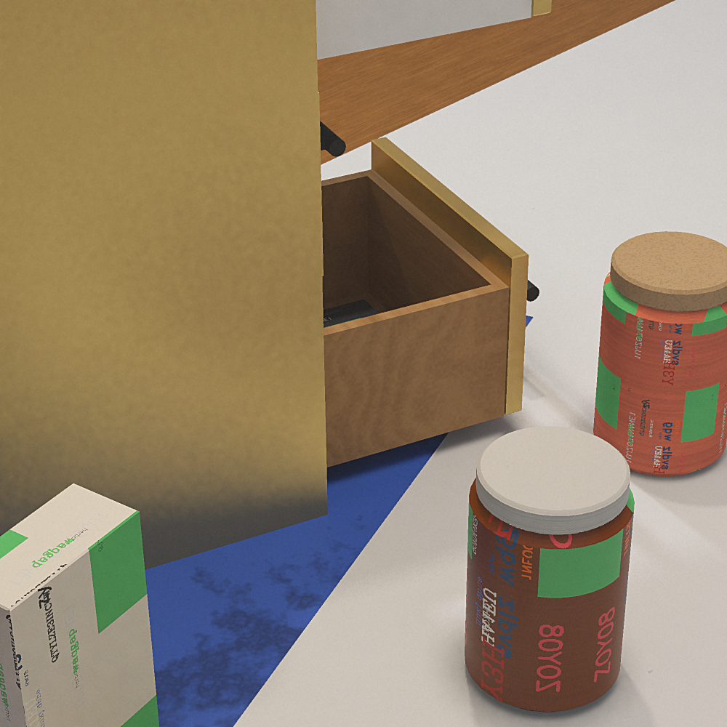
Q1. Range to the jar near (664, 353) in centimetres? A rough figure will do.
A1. 108

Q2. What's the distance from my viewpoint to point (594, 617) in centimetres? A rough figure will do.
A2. 92

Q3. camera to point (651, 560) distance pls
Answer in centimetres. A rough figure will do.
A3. 106

